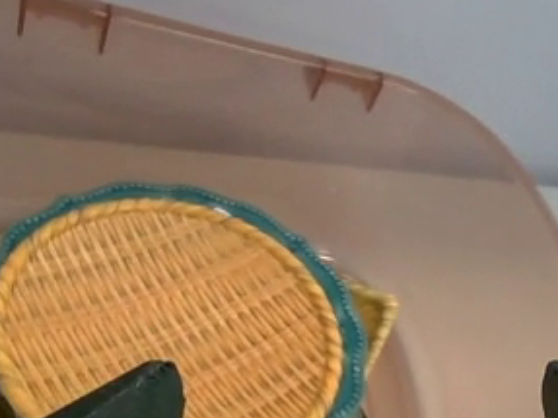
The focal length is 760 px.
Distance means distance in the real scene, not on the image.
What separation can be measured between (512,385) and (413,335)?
13.4 cm

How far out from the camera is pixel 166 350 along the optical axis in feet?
1.294

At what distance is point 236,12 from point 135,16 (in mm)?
123

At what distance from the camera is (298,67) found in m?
0.498

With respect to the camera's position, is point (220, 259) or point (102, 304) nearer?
point (102, 304)

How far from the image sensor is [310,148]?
1.801ft

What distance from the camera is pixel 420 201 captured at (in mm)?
542

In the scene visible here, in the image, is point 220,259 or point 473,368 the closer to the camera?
point 220,259

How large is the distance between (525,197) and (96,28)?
27.8 centimetres

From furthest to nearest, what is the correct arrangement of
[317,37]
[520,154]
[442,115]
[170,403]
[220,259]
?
[520,154] > [317,37] > [442,115] > [220,259] > [170,403]

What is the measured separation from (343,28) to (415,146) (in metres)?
0.124

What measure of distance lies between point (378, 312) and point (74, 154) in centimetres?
22.1

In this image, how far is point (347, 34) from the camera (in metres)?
0.606

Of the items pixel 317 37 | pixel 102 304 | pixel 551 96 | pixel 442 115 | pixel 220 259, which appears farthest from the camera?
pixel 551 96

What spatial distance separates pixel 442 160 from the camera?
0.529 m

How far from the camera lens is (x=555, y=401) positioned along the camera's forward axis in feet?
0.437

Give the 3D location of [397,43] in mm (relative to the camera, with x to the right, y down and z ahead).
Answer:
(97, -133, 626)

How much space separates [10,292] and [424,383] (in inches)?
11.79

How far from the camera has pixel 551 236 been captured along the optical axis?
46.0 cm

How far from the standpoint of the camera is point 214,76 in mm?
495

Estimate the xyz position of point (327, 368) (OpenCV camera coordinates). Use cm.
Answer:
(2.6, 8.5, 39.9)

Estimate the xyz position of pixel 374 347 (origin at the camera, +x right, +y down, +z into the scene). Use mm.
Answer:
(61, 88, 476)

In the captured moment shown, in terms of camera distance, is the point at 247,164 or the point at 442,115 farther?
the point at 247,164
